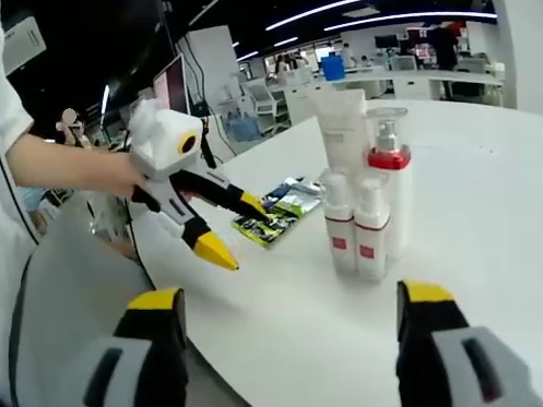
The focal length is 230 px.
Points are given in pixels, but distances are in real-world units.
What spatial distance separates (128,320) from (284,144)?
26.77 inches

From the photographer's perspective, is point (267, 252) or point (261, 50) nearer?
point (267, 252)

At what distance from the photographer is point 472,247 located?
193mm

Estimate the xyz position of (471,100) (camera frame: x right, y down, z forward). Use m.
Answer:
(2.180, -1.092, 1.598)

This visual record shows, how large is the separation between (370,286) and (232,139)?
3.643 m

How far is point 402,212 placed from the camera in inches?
7.65

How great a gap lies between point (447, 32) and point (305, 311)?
4387 mm

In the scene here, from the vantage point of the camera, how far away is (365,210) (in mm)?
178

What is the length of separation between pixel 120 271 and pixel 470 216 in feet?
1.757

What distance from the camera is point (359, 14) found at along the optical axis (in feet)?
11.746

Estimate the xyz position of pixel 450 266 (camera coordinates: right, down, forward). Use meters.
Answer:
(0.196, 0.076, 0.190)

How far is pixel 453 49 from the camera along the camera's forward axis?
2102 mm

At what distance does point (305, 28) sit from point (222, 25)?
75.55 inches

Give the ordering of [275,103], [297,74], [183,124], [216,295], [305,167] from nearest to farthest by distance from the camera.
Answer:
1. [183,124]
2. [216,295]
3. [305,167]
4. [297,74]
5. [275,103]

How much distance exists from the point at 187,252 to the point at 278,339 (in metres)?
0.226

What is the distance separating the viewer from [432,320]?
0.200 feet

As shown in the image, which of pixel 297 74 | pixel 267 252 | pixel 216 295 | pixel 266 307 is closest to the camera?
pixel 266 307

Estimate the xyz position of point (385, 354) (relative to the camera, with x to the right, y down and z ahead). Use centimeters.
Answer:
(9.4, 13.5, 15.0)

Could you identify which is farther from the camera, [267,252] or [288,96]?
[288,96]

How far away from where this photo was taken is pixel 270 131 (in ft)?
11.601

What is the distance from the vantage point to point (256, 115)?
347.0 cm

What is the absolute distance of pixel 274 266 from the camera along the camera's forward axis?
28.7cm
